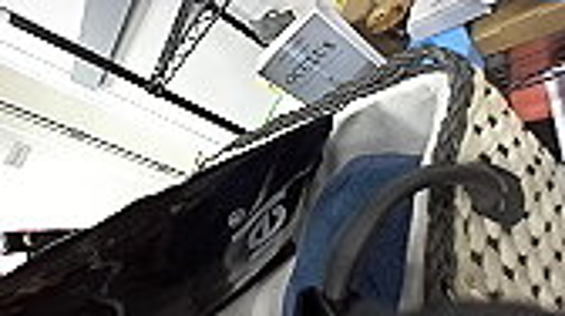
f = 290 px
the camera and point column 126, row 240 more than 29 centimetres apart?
No

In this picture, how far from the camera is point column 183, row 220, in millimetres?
Approximately 217 millimetres

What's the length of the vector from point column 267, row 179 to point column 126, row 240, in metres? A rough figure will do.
Approximately 0.12 metres

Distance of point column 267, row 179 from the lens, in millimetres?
Approximately 257 millimetres

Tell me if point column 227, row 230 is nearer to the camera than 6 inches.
No

